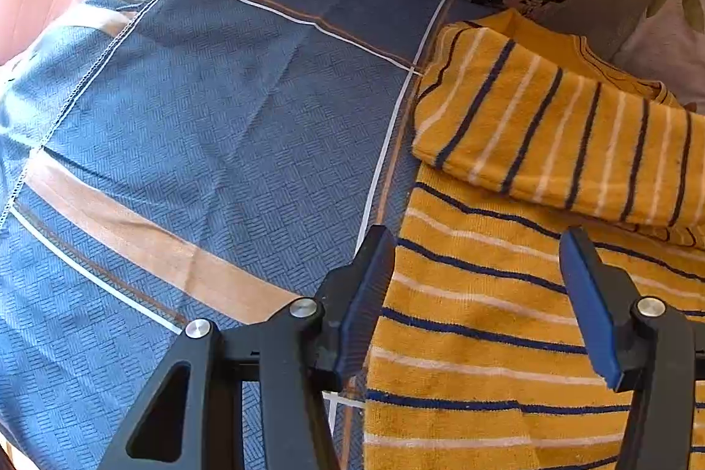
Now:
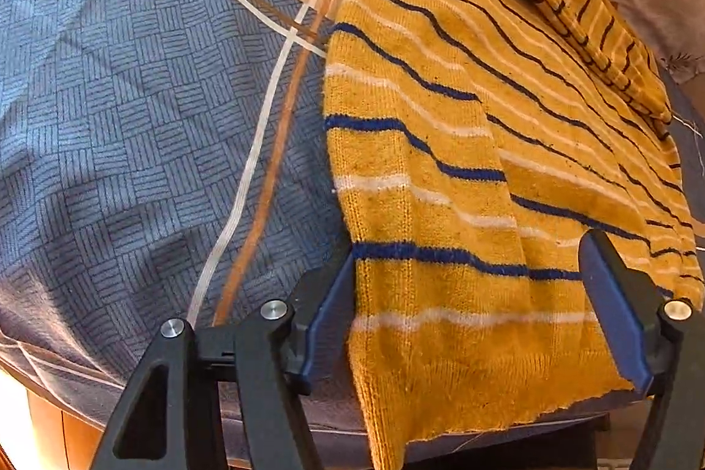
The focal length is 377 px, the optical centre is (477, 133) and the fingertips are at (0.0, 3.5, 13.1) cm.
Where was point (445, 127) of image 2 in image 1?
[486, 441]
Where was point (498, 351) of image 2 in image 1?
out of view
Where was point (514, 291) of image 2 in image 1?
out of view
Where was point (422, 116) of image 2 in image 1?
[456, 448]
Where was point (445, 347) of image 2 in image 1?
out of view
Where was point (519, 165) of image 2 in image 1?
[563, 447]
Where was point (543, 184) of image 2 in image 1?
[587, 453]
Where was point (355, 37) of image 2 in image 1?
[385, 403]
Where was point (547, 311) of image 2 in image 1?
out of view
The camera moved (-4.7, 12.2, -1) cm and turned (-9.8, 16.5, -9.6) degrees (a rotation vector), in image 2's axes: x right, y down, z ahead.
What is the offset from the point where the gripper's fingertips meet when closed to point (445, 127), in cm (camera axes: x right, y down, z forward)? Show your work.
Same point in image 1: (486, 441)
Lens distortion: too large to triangulate
Depth by eye ≈ 15.8 cm
Right of the camera = (x - centre x) · depth / focal length = (445 - 477) · 15.8 / 377 = -1.3 cm
Down from the camera = (y - centre y) · depth / focal length = (127 - 133) · 15.8 / 377 = -0.3 cm
Offset = (right, down, depth) - fingertips = (-1.3, -0.3, 15.8) - (0.0, 3.5, 13.1) = (-1.3, -3.8, 2.7) cm
Between the fingers? no
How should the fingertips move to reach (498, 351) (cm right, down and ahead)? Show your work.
Same point in image 1: out of view, so can't triangulate
Depth by eye ≈ 12.5 cm
Right of the camera ≈ 0.8 cm
Down from the camera ≈ 8.2 cm
Offset = (right, down, depth) - fingertips = (0.8, 8.2, 12.5) - (0.0, 3.5, 13.1) = (0.8, 4.7, -0.6) cm
Between the fingers? no
